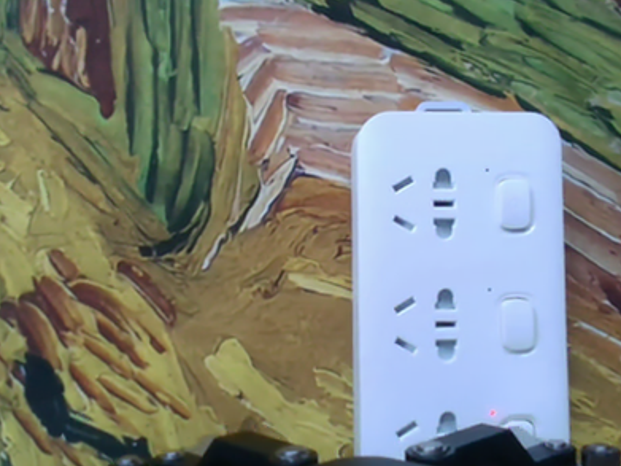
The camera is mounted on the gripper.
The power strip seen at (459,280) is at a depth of 241 mm.
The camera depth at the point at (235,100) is 271 mm.
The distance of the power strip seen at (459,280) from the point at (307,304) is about 60 mm.
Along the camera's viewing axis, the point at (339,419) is 266 mm out.
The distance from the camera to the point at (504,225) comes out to 242 mm.
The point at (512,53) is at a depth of 273 mm.
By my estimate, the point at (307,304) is 268 mm from the camera.
